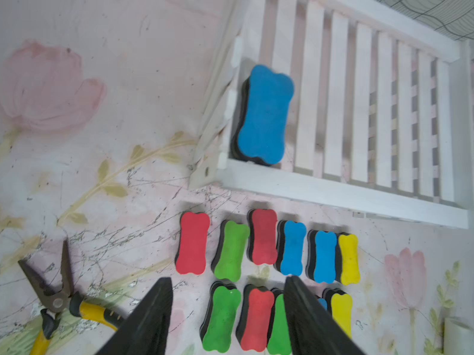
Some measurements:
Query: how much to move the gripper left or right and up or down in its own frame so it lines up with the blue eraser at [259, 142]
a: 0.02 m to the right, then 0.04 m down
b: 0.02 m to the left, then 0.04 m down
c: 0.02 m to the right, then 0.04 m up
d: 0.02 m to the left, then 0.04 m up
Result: c
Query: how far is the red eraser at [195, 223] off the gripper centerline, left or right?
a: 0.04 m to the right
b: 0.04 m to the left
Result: b
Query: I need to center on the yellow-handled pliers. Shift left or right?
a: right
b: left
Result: b
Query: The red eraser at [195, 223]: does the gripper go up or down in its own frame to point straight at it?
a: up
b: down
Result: b
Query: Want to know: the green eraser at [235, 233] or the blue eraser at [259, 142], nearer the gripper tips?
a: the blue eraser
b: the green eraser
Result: a
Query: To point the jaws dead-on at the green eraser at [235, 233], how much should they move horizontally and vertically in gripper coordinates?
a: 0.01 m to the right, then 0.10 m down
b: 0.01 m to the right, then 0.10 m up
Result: a
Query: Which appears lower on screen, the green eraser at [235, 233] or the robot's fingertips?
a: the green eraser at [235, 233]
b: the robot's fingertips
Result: b
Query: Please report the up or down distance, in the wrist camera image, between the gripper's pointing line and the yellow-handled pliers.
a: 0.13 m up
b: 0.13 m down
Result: b
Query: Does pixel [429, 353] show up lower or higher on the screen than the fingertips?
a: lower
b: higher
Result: a
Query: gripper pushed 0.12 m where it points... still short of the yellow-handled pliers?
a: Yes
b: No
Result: b
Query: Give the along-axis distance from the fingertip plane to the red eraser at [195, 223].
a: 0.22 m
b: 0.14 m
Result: b
